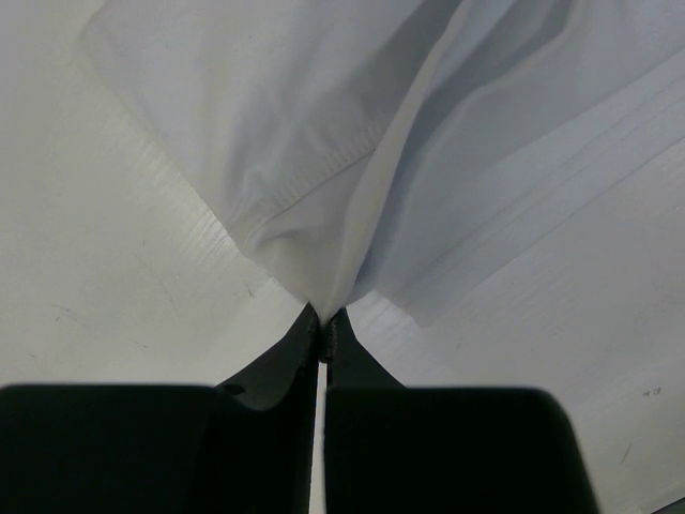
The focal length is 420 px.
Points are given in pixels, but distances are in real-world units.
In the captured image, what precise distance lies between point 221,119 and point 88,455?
0.158 meters

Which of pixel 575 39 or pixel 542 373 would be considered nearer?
pixel 575 39

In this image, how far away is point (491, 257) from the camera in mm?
189

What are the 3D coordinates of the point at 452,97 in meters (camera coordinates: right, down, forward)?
(0.042, -0.063, 0.161)

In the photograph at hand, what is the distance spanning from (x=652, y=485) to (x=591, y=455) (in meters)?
0.045

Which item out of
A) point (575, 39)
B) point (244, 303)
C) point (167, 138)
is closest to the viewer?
point (575, 39)

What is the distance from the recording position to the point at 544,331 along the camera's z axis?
0.203 m

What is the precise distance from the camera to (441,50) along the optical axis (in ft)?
0.503

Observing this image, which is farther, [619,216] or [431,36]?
[619,216]

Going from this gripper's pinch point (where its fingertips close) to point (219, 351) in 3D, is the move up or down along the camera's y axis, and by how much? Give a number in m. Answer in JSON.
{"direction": "down", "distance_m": 0.030}

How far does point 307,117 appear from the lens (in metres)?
0.167

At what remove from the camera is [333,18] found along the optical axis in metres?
0.152

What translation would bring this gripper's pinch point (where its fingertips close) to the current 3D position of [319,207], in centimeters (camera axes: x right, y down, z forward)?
(-0.4, -4.0, 3.2)

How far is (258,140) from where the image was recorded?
0.172 metres

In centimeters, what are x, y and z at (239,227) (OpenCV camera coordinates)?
(-4.6, -1.5, 18.8)

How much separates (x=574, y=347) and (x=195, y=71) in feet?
0.696

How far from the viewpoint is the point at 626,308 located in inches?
7.73

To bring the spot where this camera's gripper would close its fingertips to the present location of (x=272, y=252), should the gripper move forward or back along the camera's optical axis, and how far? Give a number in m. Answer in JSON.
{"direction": "forward", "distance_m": 0.041}

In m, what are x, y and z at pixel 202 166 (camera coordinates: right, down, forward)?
(-0.059, -0.040, 0.178)

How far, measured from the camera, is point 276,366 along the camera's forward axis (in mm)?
88

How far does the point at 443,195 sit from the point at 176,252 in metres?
0.124

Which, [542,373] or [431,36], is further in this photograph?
[542,373]

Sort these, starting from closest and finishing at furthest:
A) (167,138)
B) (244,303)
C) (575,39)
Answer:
(575,39) < (167,138) < (244,303)

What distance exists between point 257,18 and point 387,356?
0.524 ft

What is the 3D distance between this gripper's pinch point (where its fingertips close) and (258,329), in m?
0.074

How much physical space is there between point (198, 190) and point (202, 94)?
3.9cm

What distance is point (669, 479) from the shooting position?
24.1 cm
